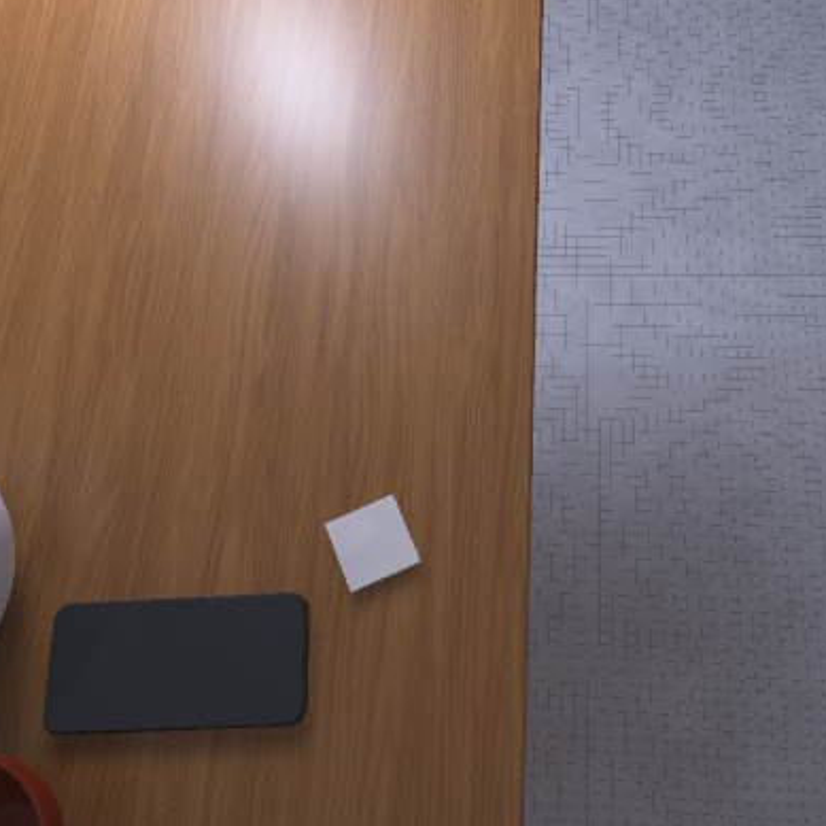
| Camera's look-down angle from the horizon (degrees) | 69 |
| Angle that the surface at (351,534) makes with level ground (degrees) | 0 |
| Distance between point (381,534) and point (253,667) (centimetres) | 10.8 |
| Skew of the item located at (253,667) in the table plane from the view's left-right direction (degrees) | 1 |
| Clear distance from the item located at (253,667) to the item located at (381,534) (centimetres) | 2.7 |
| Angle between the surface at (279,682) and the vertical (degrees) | 90 |
